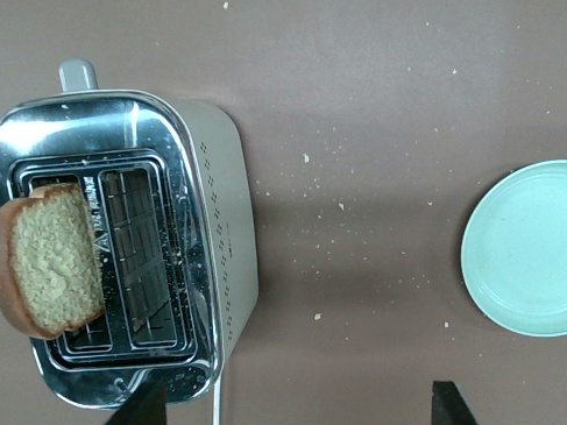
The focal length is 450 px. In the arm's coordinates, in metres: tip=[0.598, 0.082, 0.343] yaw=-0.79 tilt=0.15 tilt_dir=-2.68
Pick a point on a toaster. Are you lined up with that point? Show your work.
Toaster: at (155, 162)
Where the gripper would land: (333, 204)
Error right in the image ≈ -0.118 m
Error up in the image ≈ 0.069 m
Image right, in the arm's axes = (cos(yaw), sin(yaw)) = (cos(-0.79), sin(-0.79)) = (0.704, -0.710)
Image up, in the arm's axes = (-sin(yaw), cos(yaw)) = (0.710, 0.704)
Move = error right · image right + error up · image up = -0.118 · (0.704, -0.710) + 0.069 · (0.710, 0.704) = (-0.034, 0.132) m
New position = tip + move = (0.598, 0.082) + (-0.034, 0.132) = (0.564, 0.214) m
Distance to move = √((-0.034)² + 0.132²) = 0.136 m
Lined up (within 0.02 m)? 0.136 ≥ 0.02, so no
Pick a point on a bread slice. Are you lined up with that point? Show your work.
Bread slice: at (47, 280)
Where the gripper would land: (333, 204)
Error right in the image ≈ -0.191 m
Error up in the image ≈ -0.008 m
Image right, in the arm's axes = (cos(yaw), sin(yaw)) = (cos(-0.79), sin(-0.79)) = (0.704, -0.710)
Image up, in the arm's axes = (-sin(yaw), cos(yaw)) = (0.710, 0.704)
Move = error right · image right + error up · image up = -0.191 · (0.704, -0.710) + (-0.008) · (0.710, 0.704) = (-0.140, 0.130) m
New position = tip + move = (0.598, 0.082) + (-0.140, 0.130) = (0.458, 0.212) m
Distance to move = √((-0.140)² + 0.130²) = 0.191 m
Lined up (within 0.02 m)? 0.191 ≥ 0.02, so no
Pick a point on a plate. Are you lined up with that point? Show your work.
Plate: at (553, 243)
Where the gripper would land: (333, 204)
Error right in the image ≈ 0.246 m
Error up in the image ≈ -0.048 m
Image right, in the arm's axes = (cos(yaw), sin(yaw)) = (cos(-0.79), sin(-0.79)) = (0.704, -0.710)
Image up, in the arm's axes = (-sin(yaw), cos(yaw)) = (0.710, 0.704)
Move = error right · image right + error up · image up = 0.246 · (0.704, -0.710) + (-0.048) · (0.710, 0.704) = (0.139, -0.208) m
New position = tip + move = (0.598, 0.082) + (0.139, -0.208) = (0.737, -0.126) m
Distance to move = √(0.139² + (-0.208)²) = 0.250 m
Lined up (within 0.02 m)? 0.250 ≥ 0.02, so no
